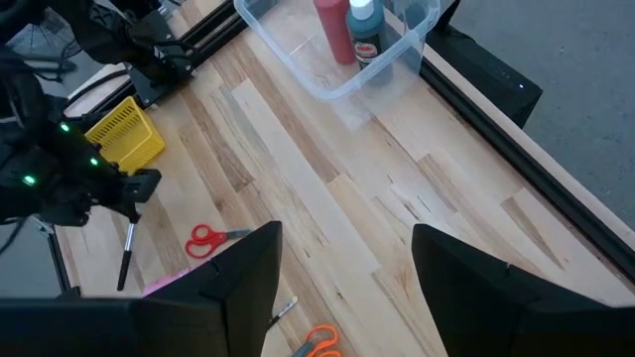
### Is the red bottle less than 90 centimetres away from the gripper tips or not?
Yes

